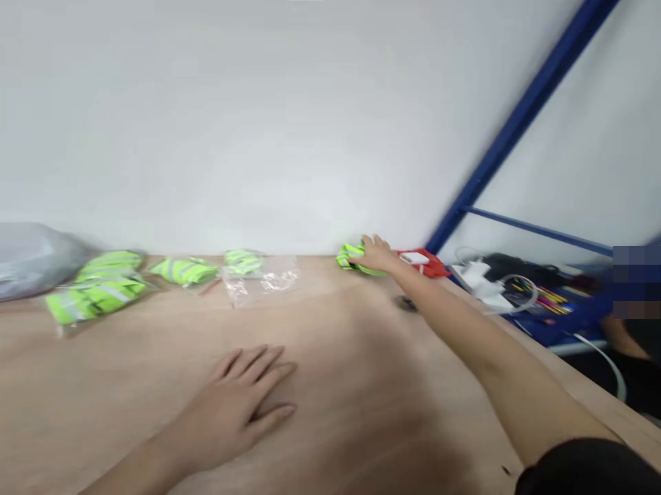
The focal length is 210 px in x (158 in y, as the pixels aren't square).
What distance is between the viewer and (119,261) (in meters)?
0.453

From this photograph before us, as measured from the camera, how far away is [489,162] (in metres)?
0.590

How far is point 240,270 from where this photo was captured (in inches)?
18.59

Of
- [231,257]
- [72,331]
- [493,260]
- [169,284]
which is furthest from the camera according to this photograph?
[493,260]

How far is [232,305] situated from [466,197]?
0.713 m

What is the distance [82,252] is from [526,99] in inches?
43.37

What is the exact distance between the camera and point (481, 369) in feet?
0.850

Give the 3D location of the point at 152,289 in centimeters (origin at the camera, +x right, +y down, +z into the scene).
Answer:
(-35.9, 11.3, 39.2)

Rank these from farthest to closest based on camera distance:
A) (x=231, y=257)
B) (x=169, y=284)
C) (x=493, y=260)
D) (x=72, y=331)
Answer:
(x=493, y=260) → (x=231, y=257) → (x=169, y=284) → (x=72, y=331)

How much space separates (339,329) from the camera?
412 mm

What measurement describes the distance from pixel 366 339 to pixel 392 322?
88 millimetres

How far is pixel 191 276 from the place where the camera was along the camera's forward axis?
0.435 meters

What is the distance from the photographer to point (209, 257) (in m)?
0.548

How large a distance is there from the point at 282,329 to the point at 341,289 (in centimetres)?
19.2

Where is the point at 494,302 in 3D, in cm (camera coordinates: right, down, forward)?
(42.6, 19.1, 61.5)

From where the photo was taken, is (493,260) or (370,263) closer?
(370,263)

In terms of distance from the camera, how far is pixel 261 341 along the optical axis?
0.352m

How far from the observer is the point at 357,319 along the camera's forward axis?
0.448m

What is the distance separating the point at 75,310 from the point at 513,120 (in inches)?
39.57

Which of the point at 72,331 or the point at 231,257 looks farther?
the point at 231,257

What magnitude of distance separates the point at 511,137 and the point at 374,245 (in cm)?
46.9

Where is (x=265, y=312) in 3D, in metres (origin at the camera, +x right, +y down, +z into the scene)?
(-0.131, 0.173, 0.415)
